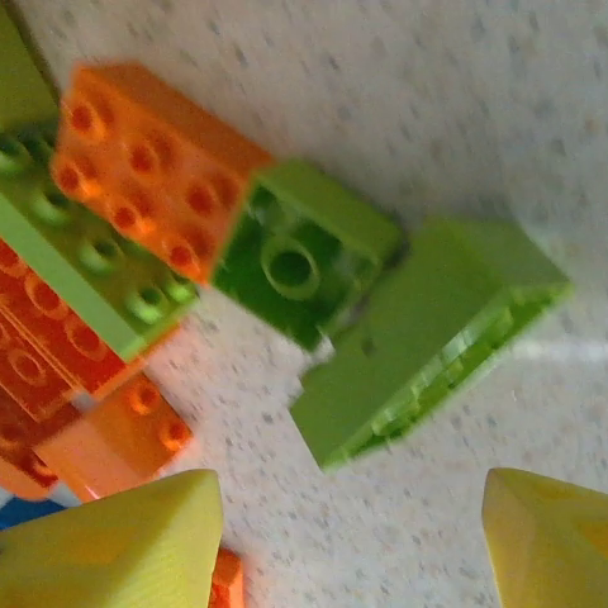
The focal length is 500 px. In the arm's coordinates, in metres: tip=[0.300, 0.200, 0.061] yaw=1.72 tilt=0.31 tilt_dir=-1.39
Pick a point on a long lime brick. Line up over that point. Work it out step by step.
Long lime brick: at (118, 288)
Spot straight below the gripper: (373, 439)
Error right in the image ≈ -0.069 m
Error up in the image ≈ 0.023 m
Image right, in the arm's axes = (cos(yaw), sin(yaw)) = (cos(1.72), sin(1.72)) = (-0.149, 0.989)
Image up, in the arm's axes = (-sin(yaw), cos(yaw)) = (-0.989, -0.149)
Move = error right × image right + error up × image up = -0.069 × (-0.149, 0.989) + 0.023 × (-0.989, -0.149) = (-0.012, -0.072) m
Target = tip + move = (0.300, 0.200) + (-0.012, -0.072) = (0.288, 0.128) m
Length of the move = √((-0.012)² + (-0.072)²) = 0.073 m
Lined up to begin with (within 0.02 m)? 0.073 ≥ 0.02, so no
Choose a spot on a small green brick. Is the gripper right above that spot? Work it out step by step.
Small green brick: at (473, 284)
Spot straight below the gripper: (373, 439)
Error right in the image ≈ 0.017 m
Error up in the image ≈ 0.038 m
Image right, in the arm's axes = (cos(yaw), sin(yaw)) = (cos(1.72), sin(1.72)) = (-0.149, 0.989)
Image up, in the arm's axes = (-sin(yaw), cos(yaw)) = (-0.989, -0.149)
Move = error right × image right + error up × image up = 0.017 × (-0.149, 0.989) + 0.038 × (-0.989, -0.149) = (-0.040, 0.011) m
Target = tip + move = (0.300, 0.200) + (-0.040, 0.011) = (0.260, 0.211) m
Length of the move = √((-0.040)² + 0.011²) = 0.041 m
Lined up (within 0.02 m)? 0.041 ≥ 0.02, so no
